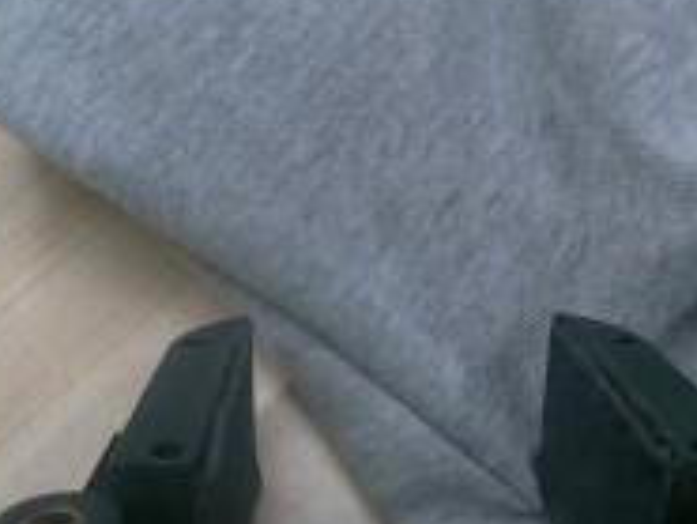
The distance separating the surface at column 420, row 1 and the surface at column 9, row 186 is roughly 73 mm.
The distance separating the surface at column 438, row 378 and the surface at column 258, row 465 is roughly 28 mm.
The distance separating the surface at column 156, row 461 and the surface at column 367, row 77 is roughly 70 mm.
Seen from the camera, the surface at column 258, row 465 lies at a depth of 107 mm.
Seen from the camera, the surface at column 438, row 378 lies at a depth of 99 mm.
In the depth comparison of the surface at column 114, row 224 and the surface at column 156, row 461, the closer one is the surface at column 156, row 461.
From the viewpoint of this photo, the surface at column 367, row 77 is 120 mm away.
